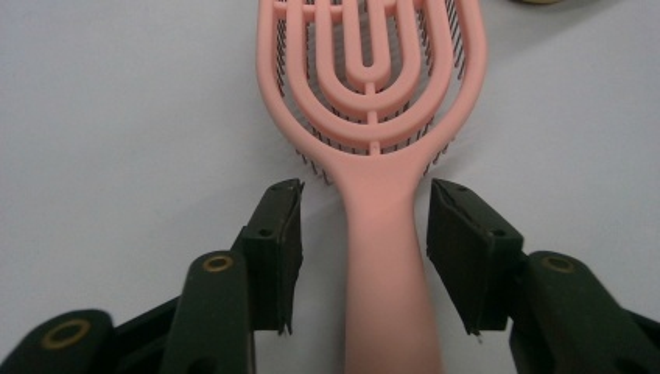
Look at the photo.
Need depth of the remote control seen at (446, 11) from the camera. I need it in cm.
no remote control visible
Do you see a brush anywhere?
yes
